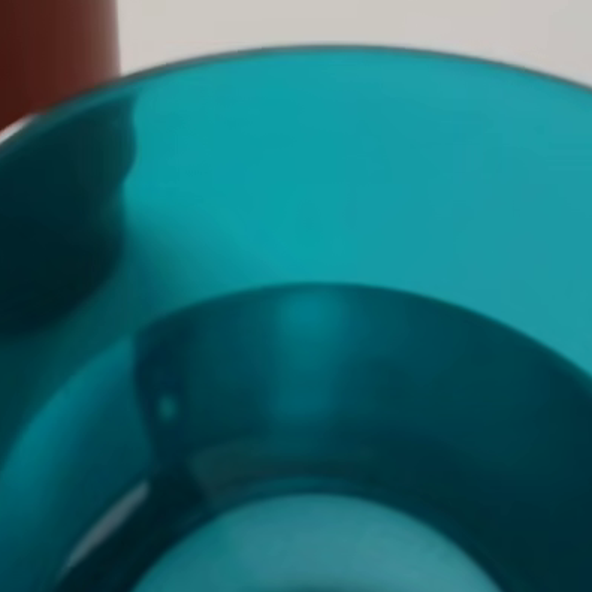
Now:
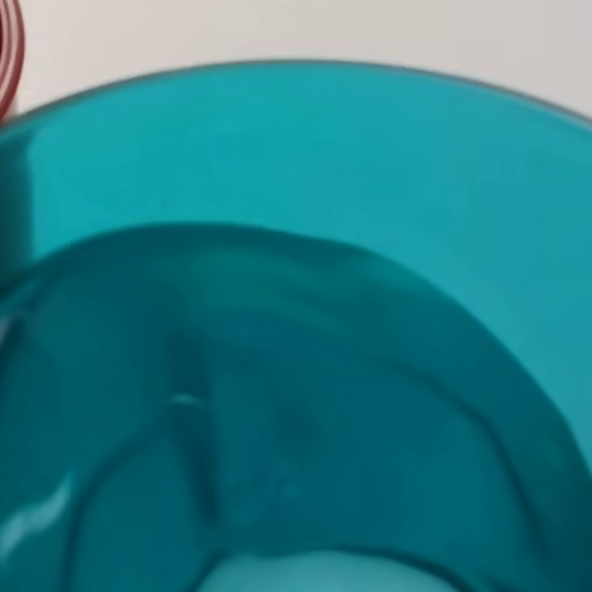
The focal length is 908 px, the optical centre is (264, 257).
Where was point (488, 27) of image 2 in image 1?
[579, 26]
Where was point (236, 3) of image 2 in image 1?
[328, 28]
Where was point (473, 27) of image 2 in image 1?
[564, 27]
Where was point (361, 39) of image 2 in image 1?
[453, 43]
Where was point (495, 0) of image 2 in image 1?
[583, 7]
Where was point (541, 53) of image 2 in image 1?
out of view
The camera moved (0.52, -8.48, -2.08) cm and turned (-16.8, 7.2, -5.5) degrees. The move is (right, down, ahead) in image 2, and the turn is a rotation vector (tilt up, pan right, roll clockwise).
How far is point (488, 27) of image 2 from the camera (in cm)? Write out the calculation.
Same point in image 1: (579, 26)
Lens distortion: small
With the camera's turn undone = (579, 26) rotated by (16.8, -7.2, 5.5) degrees = (521, -243)
Disparity in y = -243 - 27 = -270 px
Pixels from centre = -243 - 257 = -500 px
Depth = (focal length * move down - pixels from centre * move ahead) / disparity = (908 * (-8.48) - (-500) * (-2.08)) / (-270) = (-7699.84 - 1040) / (-270) = -8739.84 / (-270) = 32.4 cm
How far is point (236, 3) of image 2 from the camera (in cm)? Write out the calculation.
Same point in image 1: (328, 28)
Lens distortion: small
With the camera's turn undone = (328, 28) rotated by (16.8, -7.2, 5.5) degrees = (252, -284)
Disparity in y = -284 - 3 = -287 px
Pixels from centre = -284 - 257 = -541 px
Depth = (focal length * move down - pixels from centre * move ahead) / disparity = (908 * (-8.48) - (-541) * (-2.08)) / (-287) = (-7699.84 - 1125.28) / (-287) = -8825.12 / (-287) = 30.7 cm
